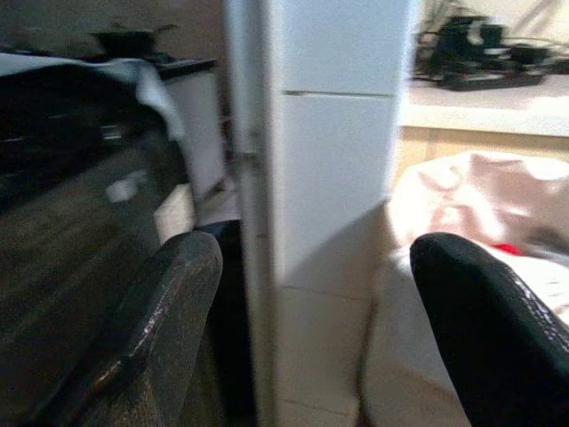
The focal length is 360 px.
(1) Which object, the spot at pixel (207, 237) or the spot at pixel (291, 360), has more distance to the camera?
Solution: The spot at pixel (291, 360)
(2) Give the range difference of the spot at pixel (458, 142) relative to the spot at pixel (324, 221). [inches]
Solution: Approx. 4.4 inches
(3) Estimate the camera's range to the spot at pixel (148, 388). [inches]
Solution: Approx. 2.4 inches
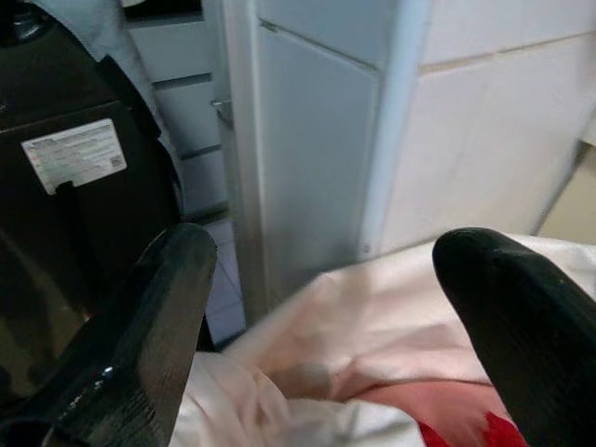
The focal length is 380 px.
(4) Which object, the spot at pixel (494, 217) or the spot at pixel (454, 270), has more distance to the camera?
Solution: The spot at pixel (494, 217)
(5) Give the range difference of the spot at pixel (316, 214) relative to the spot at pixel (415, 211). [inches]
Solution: Approx. 1.4 inches
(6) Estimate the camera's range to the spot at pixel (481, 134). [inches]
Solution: Approx. 8.3 inches
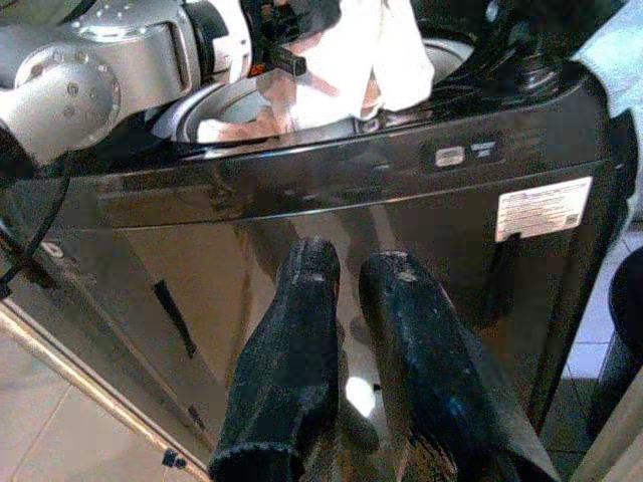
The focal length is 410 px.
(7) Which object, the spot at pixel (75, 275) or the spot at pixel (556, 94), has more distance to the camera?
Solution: The spot at pixel (75, 275)
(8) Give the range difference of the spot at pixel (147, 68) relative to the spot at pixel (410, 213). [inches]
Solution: Approx. -2.6 inches
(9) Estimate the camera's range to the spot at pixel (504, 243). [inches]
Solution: Approx. 12.2 inches
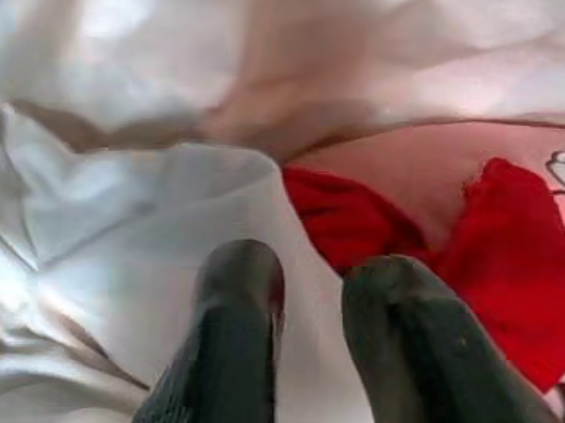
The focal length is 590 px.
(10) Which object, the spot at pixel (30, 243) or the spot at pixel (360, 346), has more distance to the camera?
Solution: The spot at pixel (30, 243)
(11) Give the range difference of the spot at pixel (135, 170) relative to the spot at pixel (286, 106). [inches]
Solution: Approx. -2.5 inches
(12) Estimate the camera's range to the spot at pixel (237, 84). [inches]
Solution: Approx. 8.0 inches
